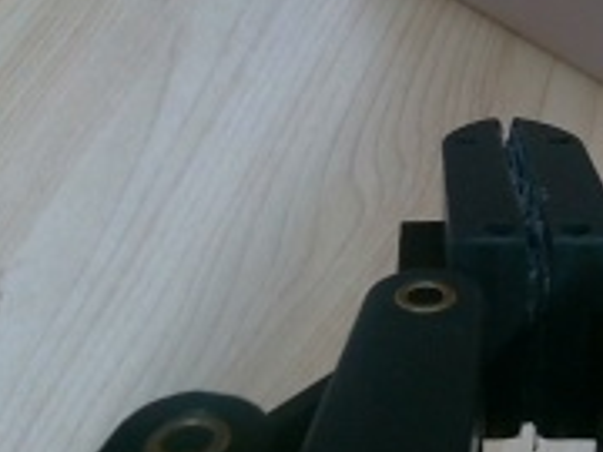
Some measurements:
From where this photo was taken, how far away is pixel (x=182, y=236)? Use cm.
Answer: 22.7 cm
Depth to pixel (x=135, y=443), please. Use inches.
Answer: 2.6 in
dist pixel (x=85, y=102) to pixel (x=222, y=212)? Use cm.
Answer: 5.5 cm
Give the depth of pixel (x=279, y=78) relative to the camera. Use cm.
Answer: 23.1 cm
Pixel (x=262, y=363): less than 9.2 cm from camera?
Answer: no
